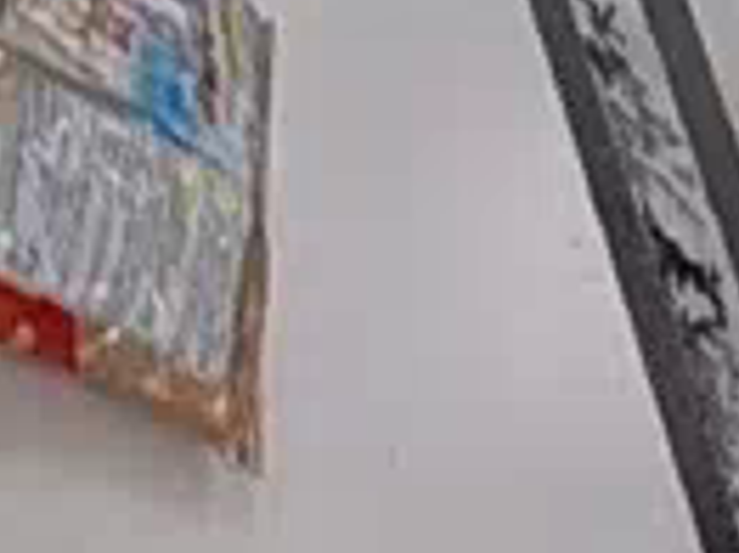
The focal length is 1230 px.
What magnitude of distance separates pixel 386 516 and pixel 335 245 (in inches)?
4.19

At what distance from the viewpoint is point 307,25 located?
51.9 centimetres

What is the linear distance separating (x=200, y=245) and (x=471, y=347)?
0.596 ft

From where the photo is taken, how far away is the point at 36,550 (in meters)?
0.326

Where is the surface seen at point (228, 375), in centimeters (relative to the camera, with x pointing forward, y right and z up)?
(36.6, -4.3, -2.9)

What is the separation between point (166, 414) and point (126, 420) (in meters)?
0.019

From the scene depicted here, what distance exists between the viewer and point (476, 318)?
52.9 cm

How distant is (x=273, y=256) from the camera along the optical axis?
444 millimetres

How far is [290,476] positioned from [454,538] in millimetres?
83

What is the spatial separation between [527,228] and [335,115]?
13.0 centimetres

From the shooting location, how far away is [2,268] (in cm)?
30.4

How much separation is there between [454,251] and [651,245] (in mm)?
2121

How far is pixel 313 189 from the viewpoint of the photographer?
478mm

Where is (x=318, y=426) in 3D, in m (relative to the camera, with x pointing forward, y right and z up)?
(0.428, -0.018, -0.052)

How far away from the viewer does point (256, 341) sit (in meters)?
0.387

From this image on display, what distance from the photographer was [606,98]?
106.56 inches

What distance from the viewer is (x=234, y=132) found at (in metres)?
0.400

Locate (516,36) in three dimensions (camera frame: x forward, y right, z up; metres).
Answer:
(0.669, 0.079, 0.131)
